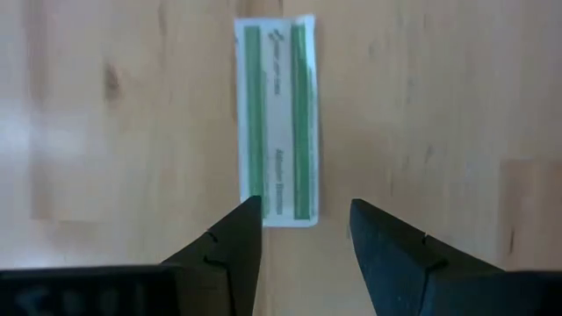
Query: lateral offset of the narrow green-and-white strip packet at pixel 277,119 from the end effector's fingertips.
Result: For the narrow green-and-white strip packet at pixel 277,119: 0.5 in left.
Query: What is the projected distance from the fingertips to the narrow green-and-white strip packet at pixel 277,119 along the approach direction?
Result: The narrow green-and-white strip packet at pixel 277,119: 1.1 in.
Query: up or down, end-effector frame, gripper line to the narrow green-and-white strip packet at pixel 277,119, how far
Result: Target offset 1.2 in up.
